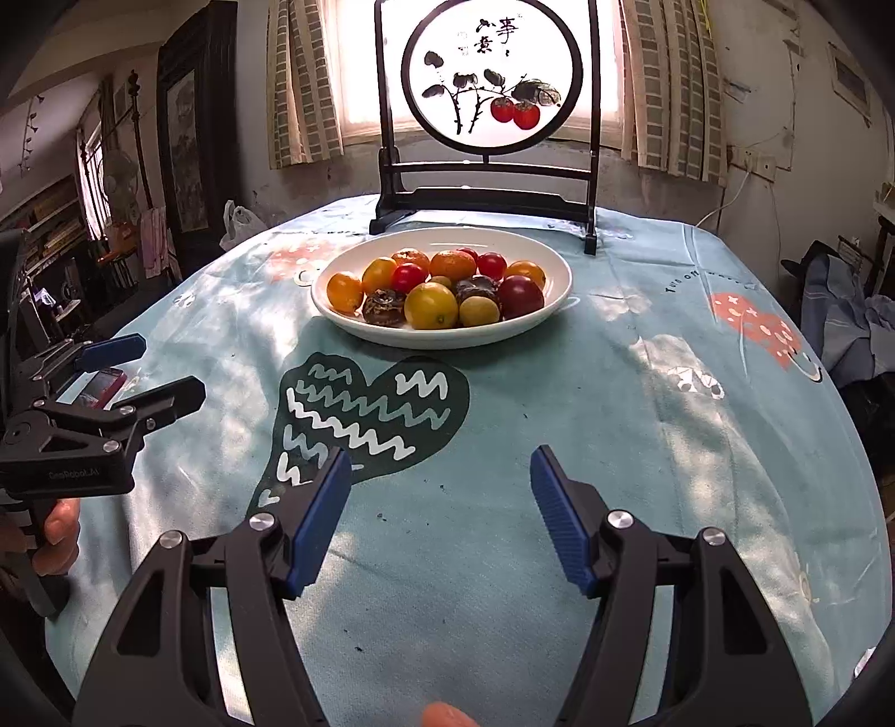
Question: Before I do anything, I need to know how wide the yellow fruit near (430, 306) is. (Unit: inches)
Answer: About 1.5 inches.

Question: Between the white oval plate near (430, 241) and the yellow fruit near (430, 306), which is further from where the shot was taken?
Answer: The white oval plate.

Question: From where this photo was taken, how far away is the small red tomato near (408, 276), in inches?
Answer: About 11.8 inches.

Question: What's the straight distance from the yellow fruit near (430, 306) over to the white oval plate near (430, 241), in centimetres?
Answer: About 22.6 centimetres.

